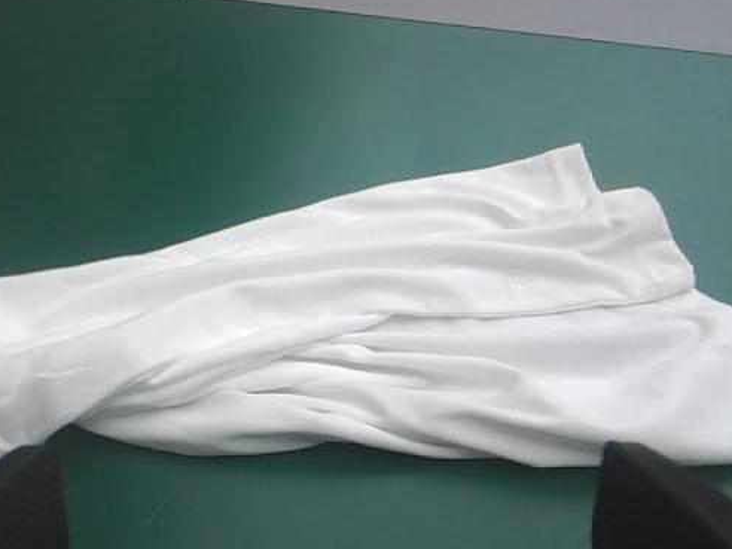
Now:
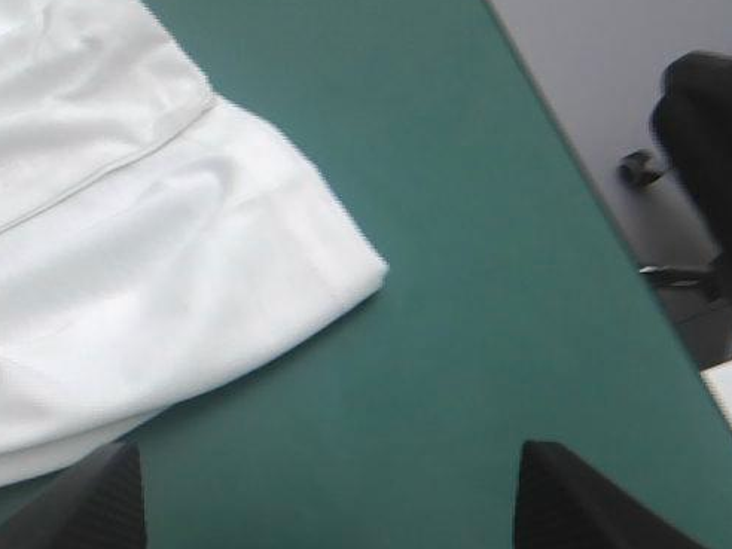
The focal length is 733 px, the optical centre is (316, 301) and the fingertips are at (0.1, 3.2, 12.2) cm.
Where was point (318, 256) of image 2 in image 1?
out of view
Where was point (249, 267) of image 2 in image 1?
[715, 388]
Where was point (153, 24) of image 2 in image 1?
[665, 225]
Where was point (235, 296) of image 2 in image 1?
[702, 402]
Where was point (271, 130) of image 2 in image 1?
out of view
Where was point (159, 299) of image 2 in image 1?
[634, 386]
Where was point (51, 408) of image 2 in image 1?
[557, 411]
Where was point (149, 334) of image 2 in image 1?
[626, 402]
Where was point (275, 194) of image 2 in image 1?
out of view
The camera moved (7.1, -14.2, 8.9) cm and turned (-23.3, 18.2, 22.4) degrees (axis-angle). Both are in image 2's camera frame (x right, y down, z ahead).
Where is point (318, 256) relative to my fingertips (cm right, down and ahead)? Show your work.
Match in image 1: out of view, so can't triangulate
Depth by eye ~ 27.6 cm
Right of the camera = (x - centre x) * depth / focal length = (318 - 316) * 27.6 / 733 = 0.1 cm
Down from the camera = (y - centre y) * depth / focal length = (256 - 301) * 27.6 / 733 = -1.7 cm
From the fingertips = (right, down, depth) - fingertips = (0.1, -1.7, 27.6) - (0.1, 3.2, 12.2) = (0.0, -4.9, 15.4) cm
If I closed now, would that point be between the fingertips? no
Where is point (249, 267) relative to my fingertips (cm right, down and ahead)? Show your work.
Match in image 1: (715, 388)
Lens distortion: small
With the camera's turn undone = (715, 388) rotated by (23.3, -18.2, -22.4) degrees = (415, -16)
Parallax in y = -16 - 267 = -283 px
Pixels from centre = -16 - 301 = -317 px
Depth = (focal length * move down - pixels from centre * move ahead) / parallax = (733 * (-14.2) - (-317) * 8.9) / (-283) = (-10408.6 - (-2821.3)) / (-283) = -7587.3 / (-283) = 26.8 cm
Right of the camera = (x - centre x) * depth / focal length = (249 - 316) * 26.8 / 733 = -2.4 cm
Down from the camera = (y - centre y) * depth / focal length = (267 - 301) * 26.8 / 733 = -1.2 cm
From the fingertips = (right, down, depth) - fingertips = (-2.4, -1.2, 26.8) - (0.1, 3.2, 12.2) = (-2.5, -4.4, 14.6) cm
If I closed now, would that point be between the fingertips? no
